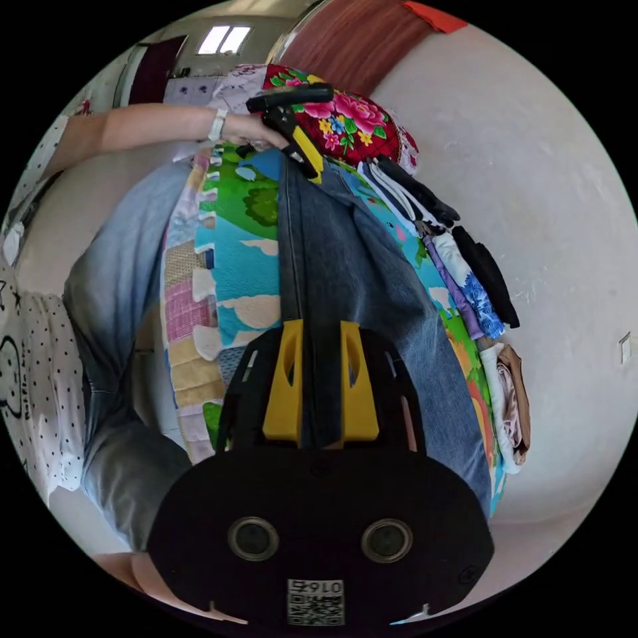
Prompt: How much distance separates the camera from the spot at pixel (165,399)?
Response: 613 mm

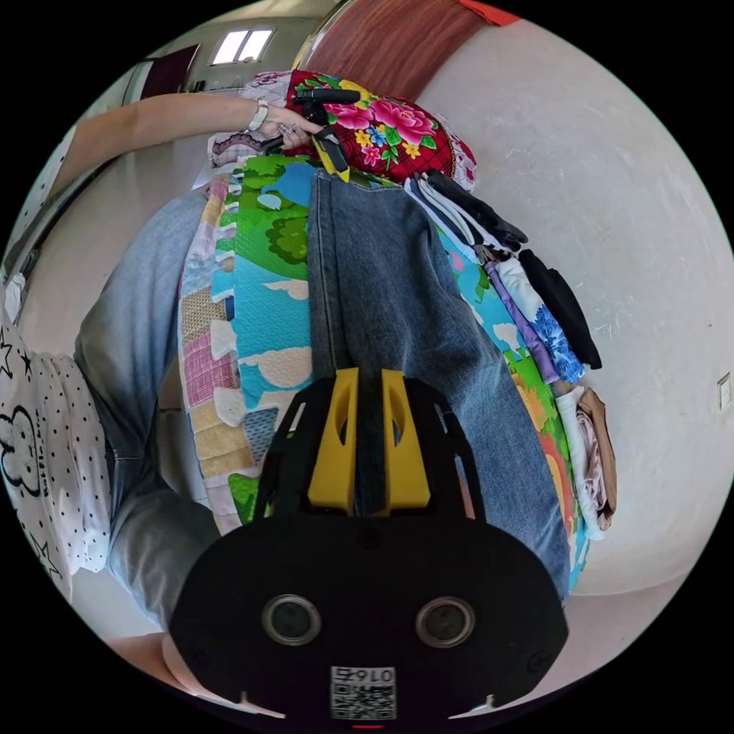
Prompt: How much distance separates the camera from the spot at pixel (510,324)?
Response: 544 mm

